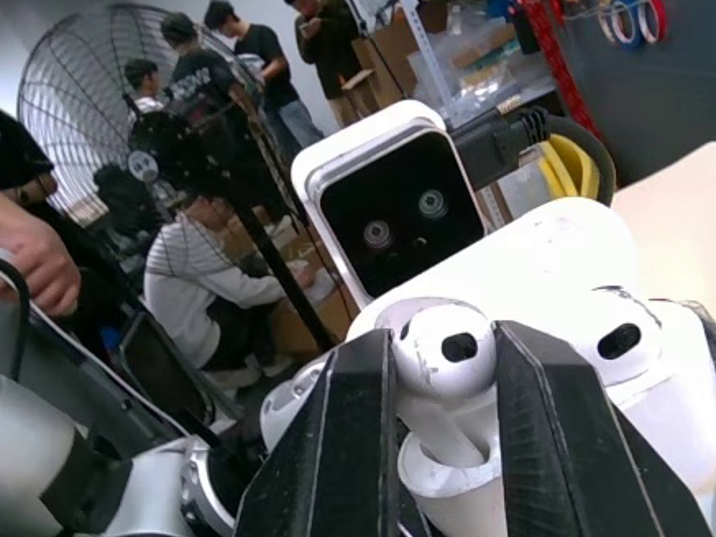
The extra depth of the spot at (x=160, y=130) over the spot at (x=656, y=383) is 1.026 m.
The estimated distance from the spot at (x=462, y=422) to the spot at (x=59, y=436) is 0.253 m.
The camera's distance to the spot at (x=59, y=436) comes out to 0.301 m.
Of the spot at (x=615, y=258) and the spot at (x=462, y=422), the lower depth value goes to the spot at (x=462, y=422).
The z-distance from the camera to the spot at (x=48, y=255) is 0.870 m.
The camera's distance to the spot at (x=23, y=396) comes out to 0.300 m.
